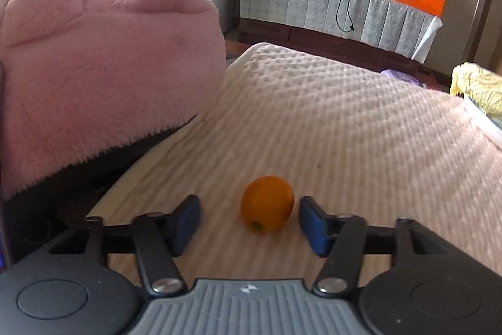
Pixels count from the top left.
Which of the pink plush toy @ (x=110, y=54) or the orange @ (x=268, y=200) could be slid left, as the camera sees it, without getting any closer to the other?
The pink plush toy
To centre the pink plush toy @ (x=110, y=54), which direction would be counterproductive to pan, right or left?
Right
